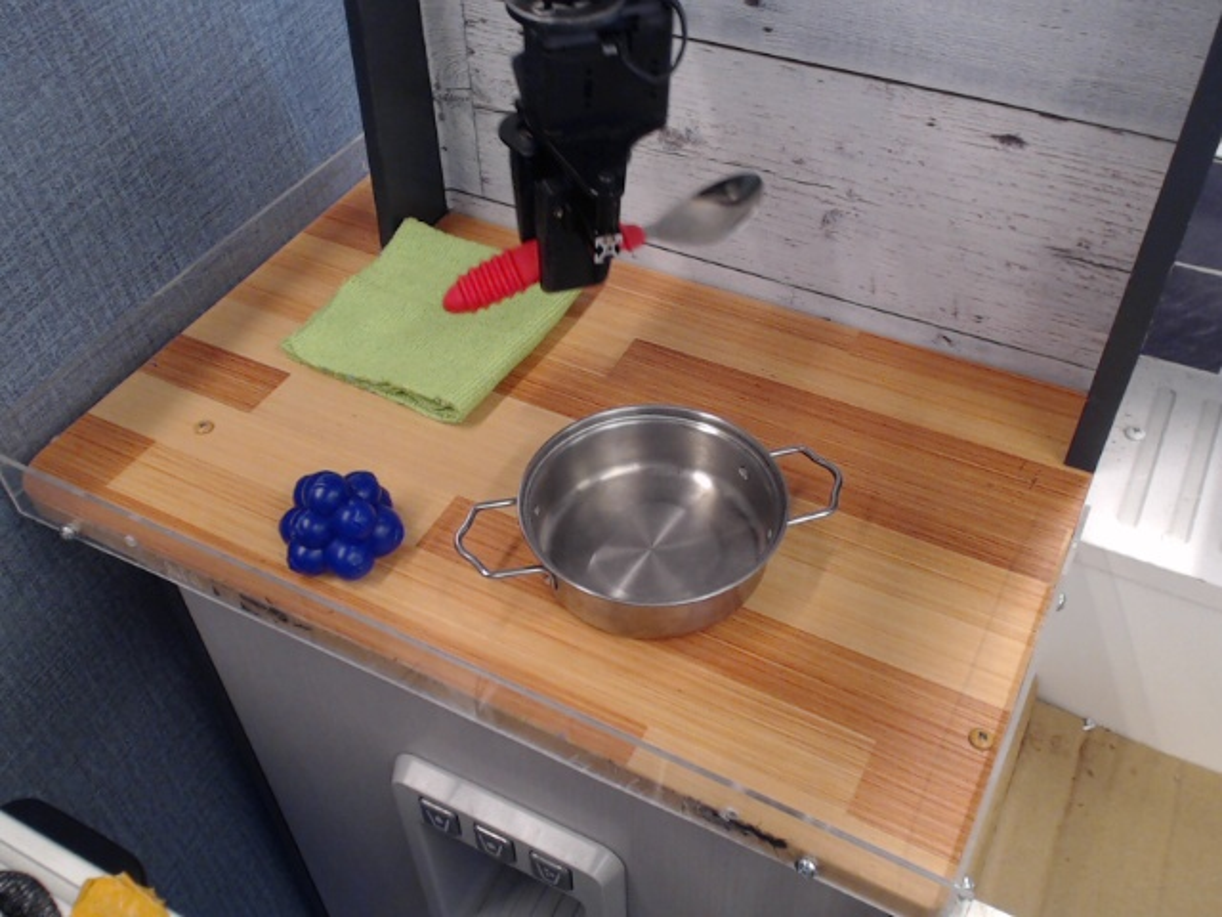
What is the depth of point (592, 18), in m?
0.376
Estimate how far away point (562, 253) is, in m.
0.438
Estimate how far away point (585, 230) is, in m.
0.404
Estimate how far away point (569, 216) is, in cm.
41.6
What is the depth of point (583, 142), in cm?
40.5
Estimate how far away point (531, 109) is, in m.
0.415
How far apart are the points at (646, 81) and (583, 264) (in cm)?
7.4
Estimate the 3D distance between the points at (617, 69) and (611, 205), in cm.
4.7
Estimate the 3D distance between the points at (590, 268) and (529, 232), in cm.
3.7
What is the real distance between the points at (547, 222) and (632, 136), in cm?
4.3
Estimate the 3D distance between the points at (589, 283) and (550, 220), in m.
0.043
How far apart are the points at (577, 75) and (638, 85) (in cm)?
2.3
